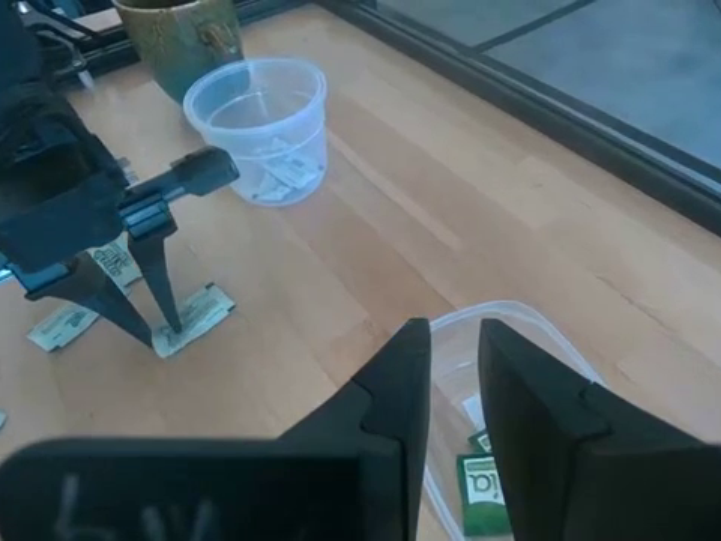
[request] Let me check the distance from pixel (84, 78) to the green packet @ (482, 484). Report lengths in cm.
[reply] 61.8 cm
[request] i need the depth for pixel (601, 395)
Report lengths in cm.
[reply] 6.7 cm
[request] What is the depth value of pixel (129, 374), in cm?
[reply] 33.1 cm
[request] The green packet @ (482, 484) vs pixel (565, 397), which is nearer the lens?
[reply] pixel (565, 397)
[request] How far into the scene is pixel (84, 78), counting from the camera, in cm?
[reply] 59.7 cm
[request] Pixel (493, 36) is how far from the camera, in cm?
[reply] 235.7 cm
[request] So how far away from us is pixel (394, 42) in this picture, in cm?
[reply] 59.5 cm
